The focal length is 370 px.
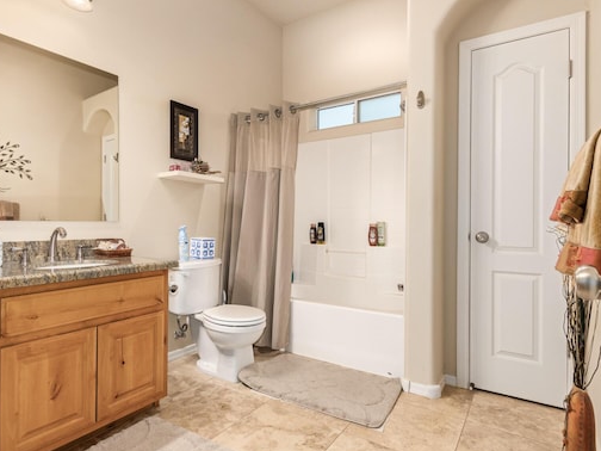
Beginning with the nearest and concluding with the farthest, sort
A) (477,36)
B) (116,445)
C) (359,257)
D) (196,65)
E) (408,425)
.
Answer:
1. (116,445)
2. (408,425)
3. (477,36)
4. (196,65)
5. (359,257)

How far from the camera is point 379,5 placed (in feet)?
11.2

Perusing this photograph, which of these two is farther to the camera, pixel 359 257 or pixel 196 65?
pixel 359 257

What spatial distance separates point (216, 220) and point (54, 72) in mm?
1568

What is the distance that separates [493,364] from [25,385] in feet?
8.16

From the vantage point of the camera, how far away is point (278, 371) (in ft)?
8.43

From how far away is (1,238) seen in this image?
5.74 ft

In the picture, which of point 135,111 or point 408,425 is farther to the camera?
point 135,111

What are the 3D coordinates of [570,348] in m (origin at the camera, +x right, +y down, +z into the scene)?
(1.08, 0.50, 1.61)

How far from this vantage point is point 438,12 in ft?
7.44

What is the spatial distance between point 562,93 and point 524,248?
912 mm

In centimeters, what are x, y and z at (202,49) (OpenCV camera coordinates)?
(-81, -145, 293)

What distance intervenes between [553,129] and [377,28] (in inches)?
74.1

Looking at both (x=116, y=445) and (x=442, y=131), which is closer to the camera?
(x=116, y=445)

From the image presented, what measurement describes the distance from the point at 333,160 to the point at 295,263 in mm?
1100

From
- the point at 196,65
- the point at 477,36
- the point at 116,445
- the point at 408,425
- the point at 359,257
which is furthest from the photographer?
the point at 359,257

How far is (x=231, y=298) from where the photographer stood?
3044mm

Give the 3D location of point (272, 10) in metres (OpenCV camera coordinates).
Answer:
(-0.29, -2.14, 3.59)

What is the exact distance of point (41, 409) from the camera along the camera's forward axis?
1.43 meters

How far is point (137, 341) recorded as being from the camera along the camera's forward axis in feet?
5.95

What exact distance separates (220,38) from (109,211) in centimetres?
183

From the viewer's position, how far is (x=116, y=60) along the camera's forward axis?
228 cm

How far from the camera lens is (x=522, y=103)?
2.31 metres
